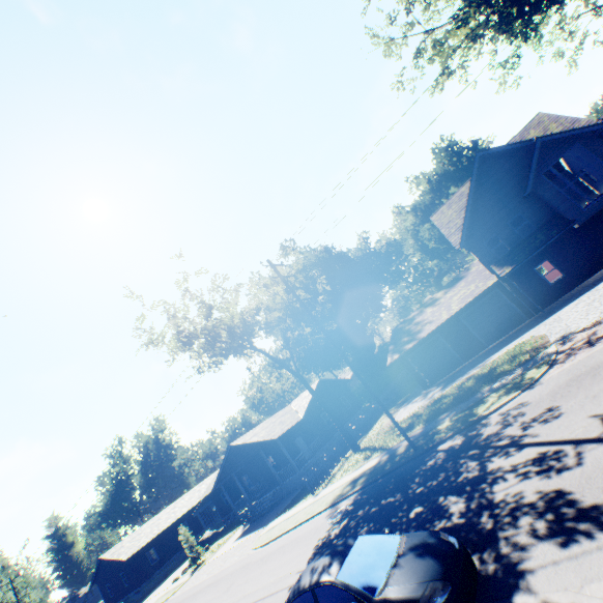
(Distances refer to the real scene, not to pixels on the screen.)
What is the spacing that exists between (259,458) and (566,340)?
33.2 m

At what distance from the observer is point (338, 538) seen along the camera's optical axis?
42.9 feet

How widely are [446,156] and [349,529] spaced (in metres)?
66.5

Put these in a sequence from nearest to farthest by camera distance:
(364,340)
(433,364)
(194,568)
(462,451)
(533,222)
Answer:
(462,451) < (533,222) < (433,364) < (194,568) < (364,340)

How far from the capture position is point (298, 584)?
291 inches

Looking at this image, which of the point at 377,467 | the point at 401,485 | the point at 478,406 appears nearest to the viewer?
the point at 401,485

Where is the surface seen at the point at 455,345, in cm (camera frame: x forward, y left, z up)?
(2601, -1218, -343)

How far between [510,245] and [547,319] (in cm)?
638

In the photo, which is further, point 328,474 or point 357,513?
point 328,474

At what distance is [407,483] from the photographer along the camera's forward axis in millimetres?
12921

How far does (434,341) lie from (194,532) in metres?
44.0

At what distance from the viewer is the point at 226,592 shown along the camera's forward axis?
17500mm

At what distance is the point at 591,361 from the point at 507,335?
1410cm

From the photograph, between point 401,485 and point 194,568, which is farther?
point 194,568

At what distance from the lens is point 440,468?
469 inches

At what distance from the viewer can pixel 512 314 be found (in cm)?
2379

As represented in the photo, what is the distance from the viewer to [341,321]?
171 feet

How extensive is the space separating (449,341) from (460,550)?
2185 cm

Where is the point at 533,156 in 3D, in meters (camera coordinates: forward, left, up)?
(20.65, -14.85, 9.28)

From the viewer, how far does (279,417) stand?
36.6 metres

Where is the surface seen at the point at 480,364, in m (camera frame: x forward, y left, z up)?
(21.81, -11.86, -4.11)

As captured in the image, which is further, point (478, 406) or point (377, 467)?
point (377, 467)

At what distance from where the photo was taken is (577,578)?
4.98m
